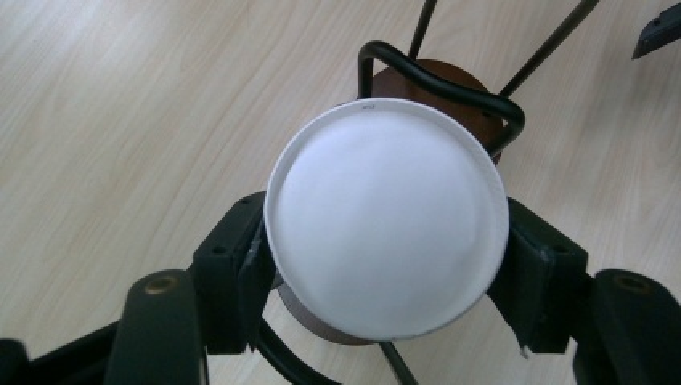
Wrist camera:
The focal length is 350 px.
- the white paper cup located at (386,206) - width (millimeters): 55
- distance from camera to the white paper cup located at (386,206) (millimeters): 80
